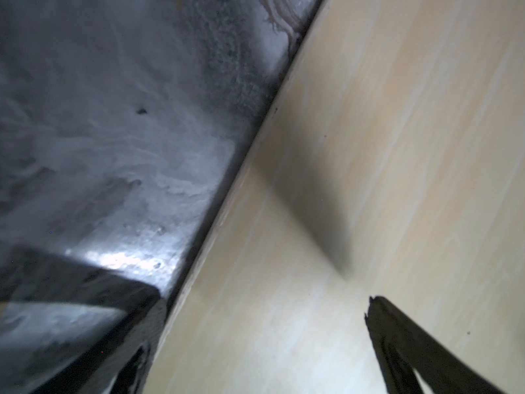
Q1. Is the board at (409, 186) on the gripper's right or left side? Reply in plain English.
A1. For the board at (409, 186), it's right.

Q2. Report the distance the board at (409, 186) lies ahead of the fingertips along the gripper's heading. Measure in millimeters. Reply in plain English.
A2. Looks like 46 millimetres.

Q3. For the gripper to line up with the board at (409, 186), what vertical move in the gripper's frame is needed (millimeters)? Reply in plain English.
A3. I'd say 34 millimetres up.

